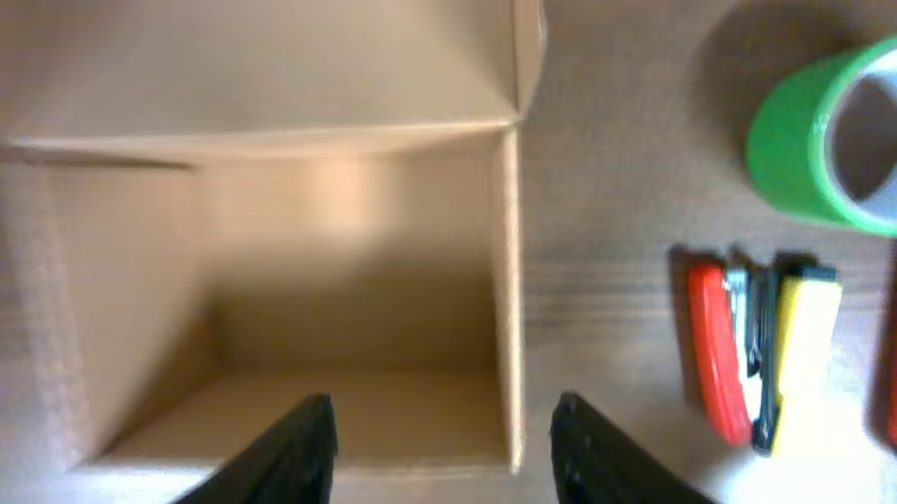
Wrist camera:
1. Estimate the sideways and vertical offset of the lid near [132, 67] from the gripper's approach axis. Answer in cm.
13.1 cm left; 5.9 cm up
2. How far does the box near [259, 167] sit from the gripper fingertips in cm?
Around 23.6 cm
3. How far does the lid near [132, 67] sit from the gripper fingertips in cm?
Around 19.3 cm
